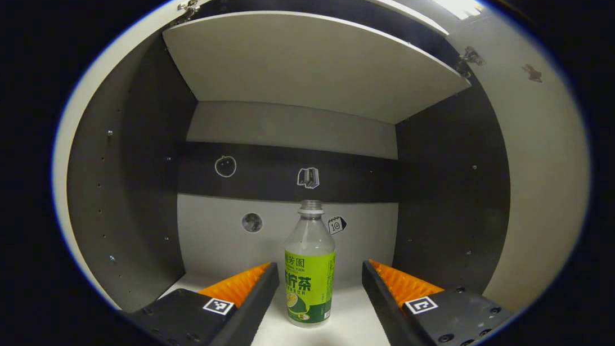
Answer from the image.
shallower of point column 293, row 271 and point column 257, row 293 = point column 257, row 293
farther object (point column 338, row 200 | point column 297, row 227) = point column 338, row 200
depth to point column 198, row 197 (meters) = 0.307
point column 263, row 251 depth estimate (meters) = 0.315
point column 387, row 210 distance to camera (meters) = 0.381
